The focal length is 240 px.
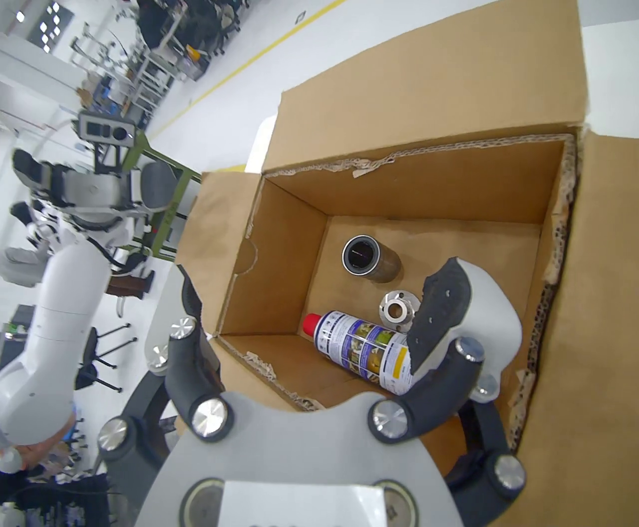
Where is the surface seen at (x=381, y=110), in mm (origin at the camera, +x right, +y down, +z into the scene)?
(60, -130, 212)

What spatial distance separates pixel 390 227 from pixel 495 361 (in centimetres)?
29.3

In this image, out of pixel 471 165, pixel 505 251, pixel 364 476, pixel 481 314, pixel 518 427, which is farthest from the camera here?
pixel 505 251

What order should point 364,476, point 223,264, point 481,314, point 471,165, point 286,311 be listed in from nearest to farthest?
point 364,476
point 481,314
point 471,165
point 223,264
point 286,311

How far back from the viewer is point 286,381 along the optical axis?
234 millimetres

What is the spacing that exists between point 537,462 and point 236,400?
0.150 metres

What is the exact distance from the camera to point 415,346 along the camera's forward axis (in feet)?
0.295

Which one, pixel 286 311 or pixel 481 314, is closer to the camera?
pixel 481 314

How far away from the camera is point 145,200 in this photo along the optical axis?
0.875ft

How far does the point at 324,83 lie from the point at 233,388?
1.176 feet

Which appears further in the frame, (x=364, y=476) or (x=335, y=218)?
(x=335, y=218)

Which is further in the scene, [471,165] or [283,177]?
[283,177]

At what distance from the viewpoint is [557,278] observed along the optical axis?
0.117 metres

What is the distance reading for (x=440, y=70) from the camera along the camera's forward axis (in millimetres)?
182

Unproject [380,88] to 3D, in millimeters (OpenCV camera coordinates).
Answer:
(61, -155, 217)

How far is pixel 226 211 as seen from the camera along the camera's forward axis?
337mm

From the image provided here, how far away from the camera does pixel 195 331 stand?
8.2cm

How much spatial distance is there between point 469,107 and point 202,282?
34.7 centimetres

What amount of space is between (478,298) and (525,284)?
233mm

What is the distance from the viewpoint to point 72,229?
29.5 cm

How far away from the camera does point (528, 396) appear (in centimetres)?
11.4

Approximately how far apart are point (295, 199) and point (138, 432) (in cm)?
33.6

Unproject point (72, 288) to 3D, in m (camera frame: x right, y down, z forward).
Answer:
(-0.341, 0.050, 0.312)
